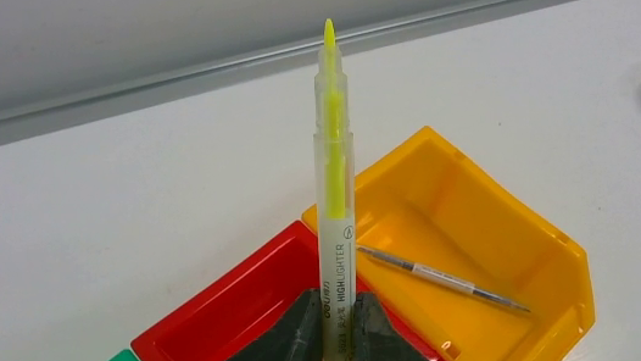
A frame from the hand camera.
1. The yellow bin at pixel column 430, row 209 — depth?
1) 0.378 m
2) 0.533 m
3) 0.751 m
1
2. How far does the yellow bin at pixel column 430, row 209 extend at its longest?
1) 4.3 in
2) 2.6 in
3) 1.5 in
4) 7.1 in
4
